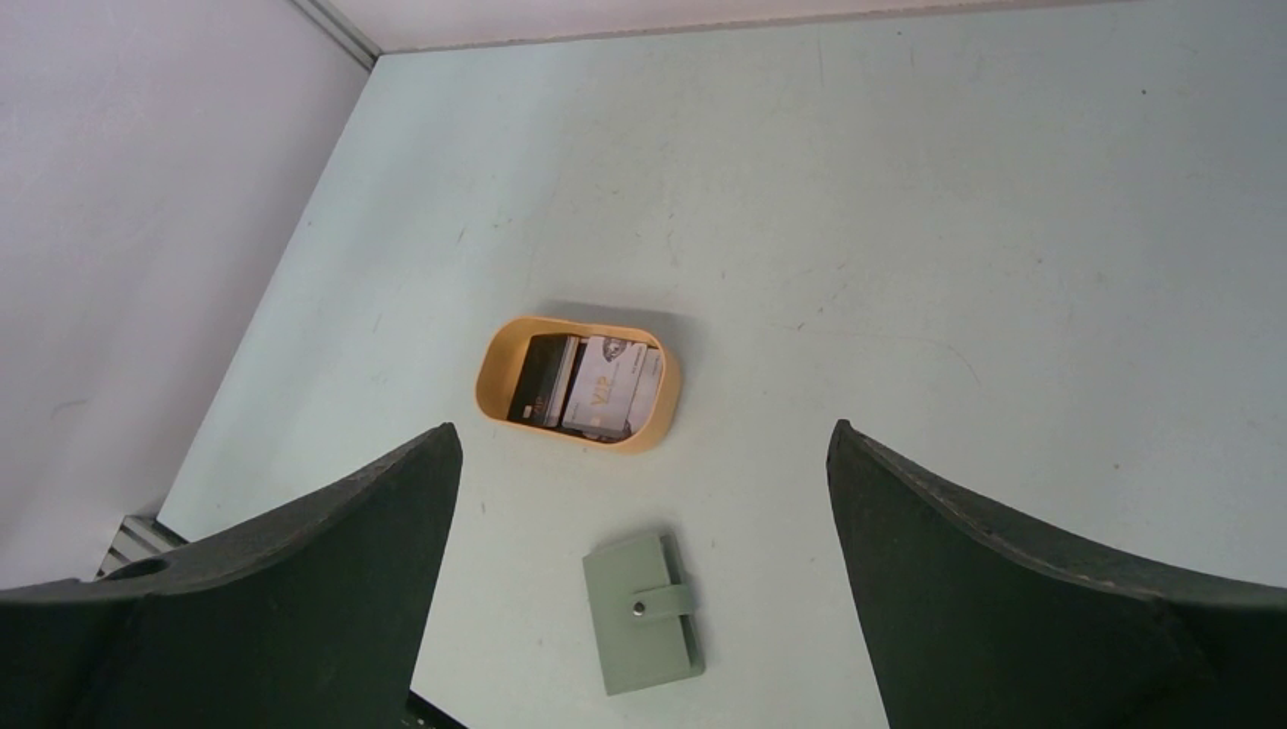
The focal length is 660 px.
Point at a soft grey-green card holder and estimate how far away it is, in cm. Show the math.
Pixel: (641, 596)
Opposite edges: (630, 540), (656, 684)
Size in pixels = √((656 − 630)² + (684 − 540)²) = 146 px
Actual size ≈ 10.3 cm
Distance = focal length × actual size ÷ size in pixels = 660 × 10.3 ÷ 146 = 46.6 cm
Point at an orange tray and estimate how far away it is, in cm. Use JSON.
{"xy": [507, 350], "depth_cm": 62.3}
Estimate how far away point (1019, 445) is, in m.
0.434
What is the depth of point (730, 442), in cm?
52.3
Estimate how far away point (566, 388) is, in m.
0.586
